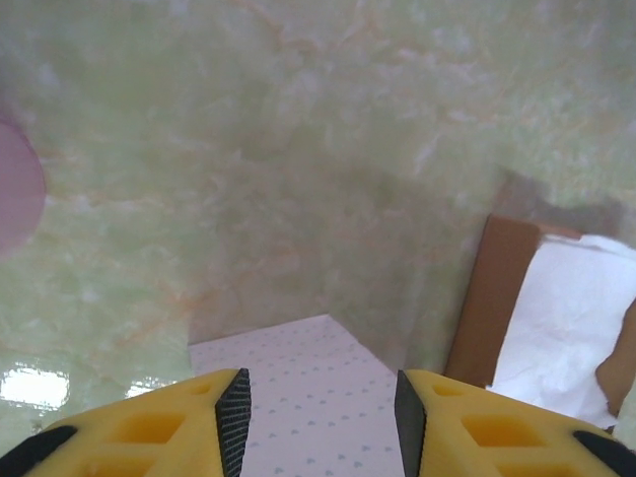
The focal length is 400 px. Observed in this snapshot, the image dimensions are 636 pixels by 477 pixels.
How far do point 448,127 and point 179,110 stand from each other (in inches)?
8.61

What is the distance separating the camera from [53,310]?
25.0cm

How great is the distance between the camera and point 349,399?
216 mm

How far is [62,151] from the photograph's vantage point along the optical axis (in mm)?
236

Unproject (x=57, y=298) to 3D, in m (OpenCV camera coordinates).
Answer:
(-0.165, 0.038, 0.250)

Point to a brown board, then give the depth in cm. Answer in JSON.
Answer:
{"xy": [490, 289], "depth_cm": 35.6}

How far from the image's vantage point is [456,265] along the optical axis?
372 millimetres

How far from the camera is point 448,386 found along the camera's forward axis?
3.12 inches

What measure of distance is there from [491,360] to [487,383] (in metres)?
0.02

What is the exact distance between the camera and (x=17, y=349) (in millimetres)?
247

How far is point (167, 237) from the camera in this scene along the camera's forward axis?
0.882 ft

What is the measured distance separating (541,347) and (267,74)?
1.163 feet

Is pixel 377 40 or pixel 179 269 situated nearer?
pixel 179 269

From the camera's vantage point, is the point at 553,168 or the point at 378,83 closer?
the point at 378,83

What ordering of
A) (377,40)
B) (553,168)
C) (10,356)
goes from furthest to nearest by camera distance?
(553,168) → (377,40) → (10,356)

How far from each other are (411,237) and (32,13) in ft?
0.98

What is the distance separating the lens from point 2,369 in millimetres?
246

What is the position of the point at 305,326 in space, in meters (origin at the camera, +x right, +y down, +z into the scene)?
(-0.009, 0.068, 0.312)
